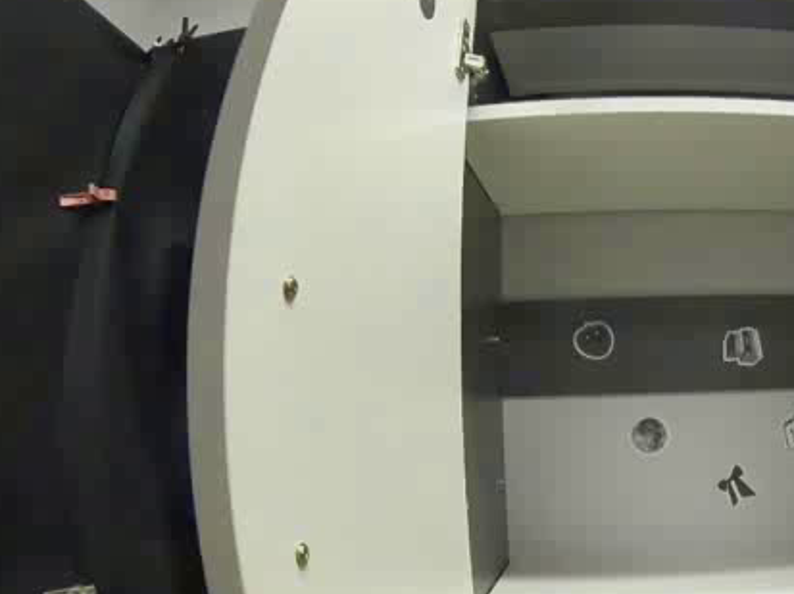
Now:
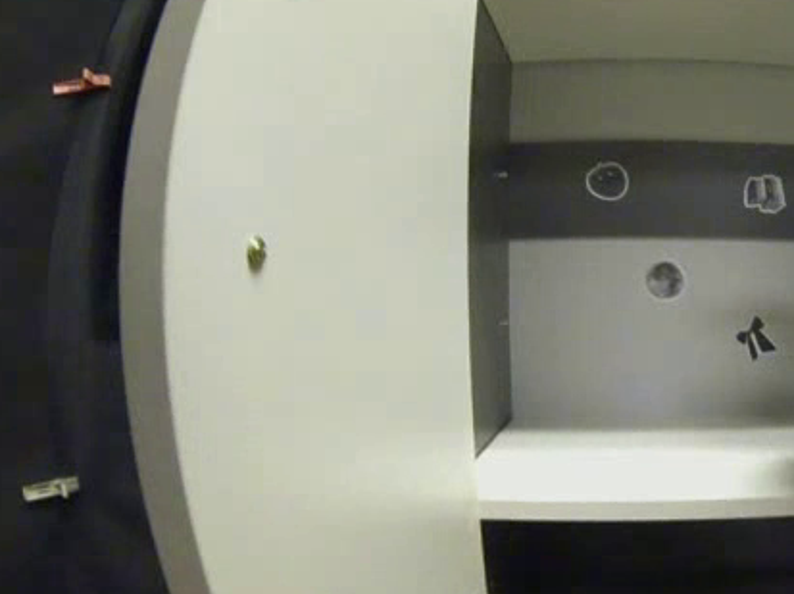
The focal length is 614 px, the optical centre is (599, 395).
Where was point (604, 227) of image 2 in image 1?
[592, 385]
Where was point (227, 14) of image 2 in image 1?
[244, 374]
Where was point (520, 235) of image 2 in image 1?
[512, 394]
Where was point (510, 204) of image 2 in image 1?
[503, 365]
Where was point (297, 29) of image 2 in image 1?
[302, 347]
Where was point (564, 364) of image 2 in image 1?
[556, 518]
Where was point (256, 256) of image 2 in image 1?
[302, 557]
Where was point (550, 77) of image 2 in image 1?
[537, 236]
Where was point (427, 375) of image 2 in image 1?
[435, 574]
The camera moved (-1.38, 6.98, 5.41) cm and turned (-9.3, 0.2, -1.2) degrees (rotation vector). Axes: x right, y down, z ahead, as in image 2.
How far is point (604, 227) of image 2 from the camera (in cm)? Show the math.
Match in image 1: (592, 385)
Lens distortion: too large to triangulate
Estimated depth: about 61.3 cm
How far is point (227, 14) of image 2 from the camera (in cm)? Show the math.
Match in image 1: (244, 374)
Lens distortion: too large to triangulate
Estimated depth: about 10.0 cm
